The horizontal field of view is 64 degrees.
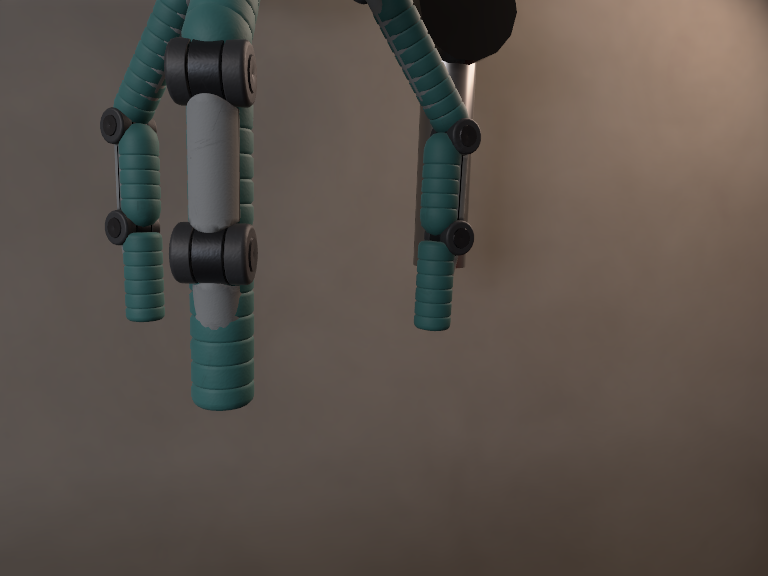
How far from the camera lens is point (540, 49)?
144.7cm

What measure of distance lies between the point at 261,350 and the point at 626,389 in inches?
38.25

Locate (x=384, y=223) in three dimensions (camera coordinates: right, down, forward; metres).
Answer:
(0.001, -0.146, 1.397)

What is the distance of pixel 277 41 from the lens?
127.9 centimetres

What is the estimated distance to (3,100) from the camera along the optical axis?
1.155 metres

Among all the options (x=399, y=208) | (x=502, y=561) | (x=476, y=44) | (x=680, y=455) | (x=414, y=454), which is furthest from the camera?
(x=680, y=455)

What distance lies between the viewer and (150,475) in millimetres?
1325

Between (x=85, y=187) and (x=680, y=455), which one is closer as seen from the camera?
(x=85, y=187)

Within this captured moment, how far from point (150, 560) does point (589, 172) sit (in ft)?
4.461

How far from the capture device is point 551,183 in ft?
4.929

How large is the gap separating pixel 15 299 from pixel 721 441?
182.6 centimetres

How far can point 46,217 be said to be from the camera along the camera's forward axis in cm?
120.2

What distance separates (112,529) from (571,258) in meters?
1.225

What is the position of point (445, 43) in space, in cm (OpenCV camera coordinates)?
(10.4, -41.3, 104.2)

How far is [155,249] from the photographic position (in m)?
0.261

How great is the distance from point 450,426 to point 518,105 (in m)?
0.786

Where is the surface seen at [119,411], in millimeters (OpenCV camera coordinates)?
(-553, 258, 1290)

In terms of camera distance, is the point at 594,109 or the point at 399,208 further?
the point at 594,109

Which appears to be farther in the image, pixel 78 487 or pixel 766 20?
pixel 766 20

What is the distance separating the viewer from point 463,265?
3.795ft

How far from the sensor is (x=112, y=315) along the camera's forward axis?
1260 mm

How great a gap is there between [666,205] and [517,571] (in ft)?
3.399

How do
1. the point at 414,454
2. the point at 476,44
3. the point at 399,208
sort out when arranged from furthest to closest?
the point at 414,454 → the point at 399,208 → the point at 476,44
